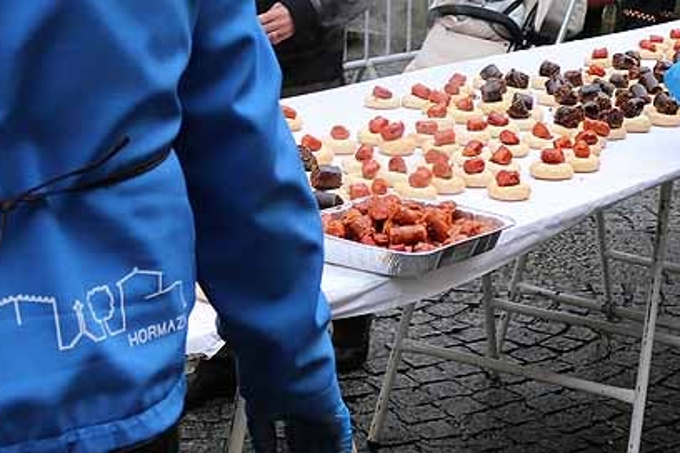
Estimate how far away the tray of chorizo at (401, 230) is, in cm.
325.2
